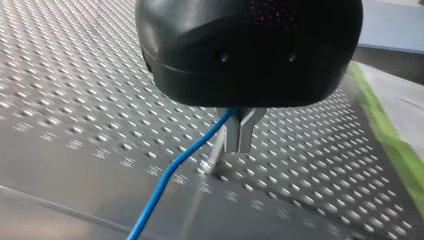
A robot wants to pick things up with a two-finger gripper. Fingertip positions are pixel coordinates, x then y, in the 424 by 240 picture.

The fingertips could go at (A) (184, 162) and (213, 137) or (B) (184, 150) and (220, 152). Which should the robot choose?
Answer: A

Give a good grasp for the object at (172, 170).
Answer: [[167, 146], [221, 184]]

